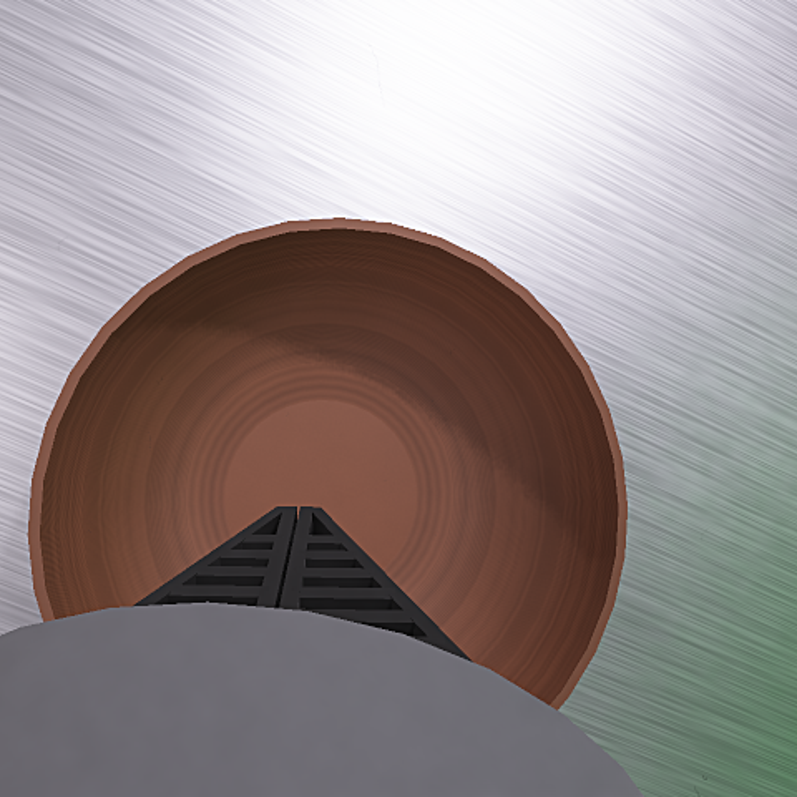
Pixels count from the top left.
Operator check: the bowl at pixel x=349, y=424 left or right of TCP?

right

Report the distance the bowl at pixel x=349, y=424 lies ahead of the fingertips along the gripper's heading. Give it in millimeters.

103 mm

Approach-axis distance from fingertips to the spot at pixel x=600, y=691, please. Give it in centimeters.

8.7 cm

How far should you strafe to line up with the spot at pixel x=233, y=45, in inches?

left: 1.3 in

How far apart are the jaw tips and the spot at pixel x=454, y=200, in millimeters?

160 mm

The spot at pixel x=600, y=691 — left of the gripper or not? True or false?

false

